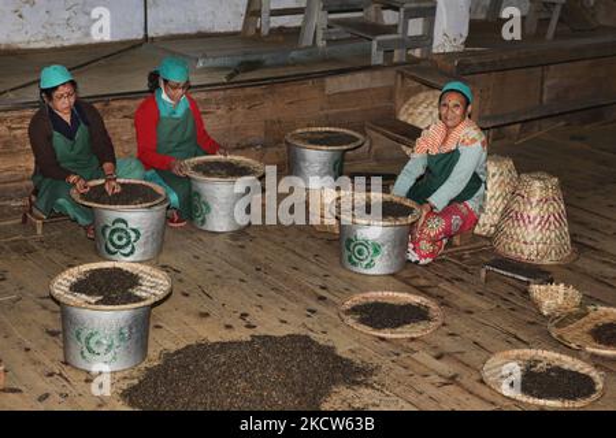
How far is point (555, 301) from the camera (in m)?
6.160
